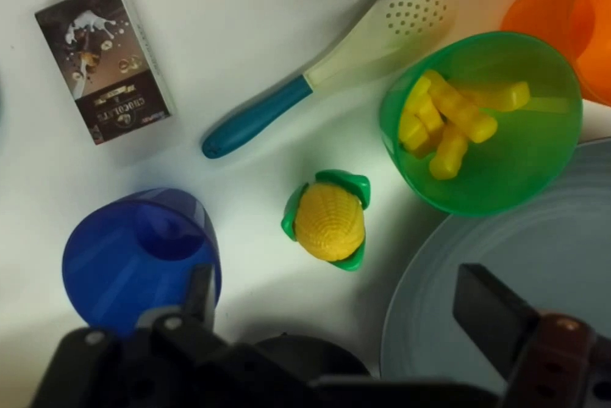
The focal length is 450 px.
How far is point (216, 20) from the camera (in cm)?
25.2
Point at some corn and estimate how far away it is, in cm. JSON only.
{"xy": [330, 220], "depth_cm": 21.4}
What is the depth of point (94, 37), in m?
0.239
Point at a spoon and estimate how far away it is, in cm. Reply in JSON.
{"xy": [257, 116], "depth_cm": 25.8}
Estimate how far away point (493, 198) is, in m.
0.207
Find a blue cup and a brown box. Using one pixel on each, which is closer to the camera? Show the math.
Blue cup: pixel (128, 262), depth ≈ 27.6 cm
Brown box: pixel (105, 73), depth ≈ 24.4 cm
Comparison: 24.4 < 27.6
Answer: brown box
